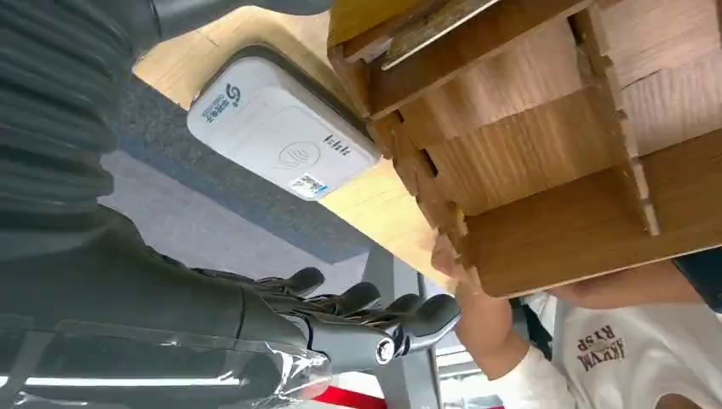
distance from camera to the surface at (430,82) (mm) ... 169
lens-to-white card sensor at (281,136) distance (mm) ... 263
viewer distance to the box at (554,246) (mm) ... 224
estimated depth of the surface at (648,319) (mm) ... 658
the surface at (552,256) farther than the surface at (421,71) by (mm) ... 46
